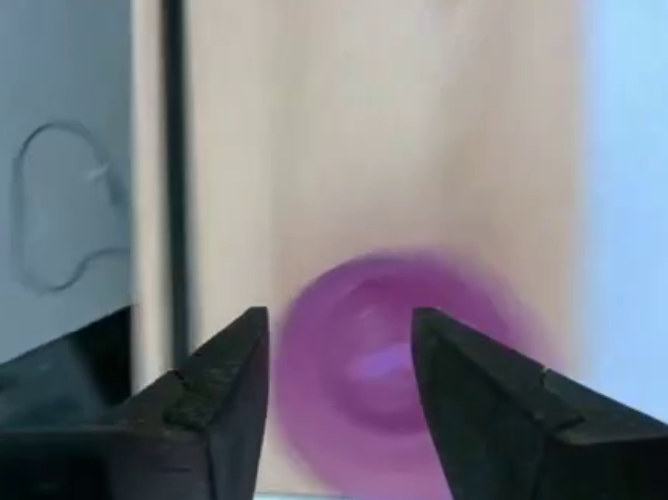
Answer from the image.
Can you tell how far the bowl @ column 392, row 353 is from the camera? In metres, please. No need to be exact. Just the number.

0.26

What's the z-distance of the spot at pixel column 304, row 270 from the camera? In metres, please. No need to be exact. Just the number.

0.26

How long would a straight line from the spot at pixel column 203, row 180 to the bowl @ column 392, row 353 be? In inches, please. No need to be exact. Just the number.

5

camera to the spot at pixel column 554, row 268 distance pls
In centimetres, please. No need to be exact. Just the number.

25

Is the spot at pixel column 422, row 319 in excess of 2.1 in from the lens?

Yes.

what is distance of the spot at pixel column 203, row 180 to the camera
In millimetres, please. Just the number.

252

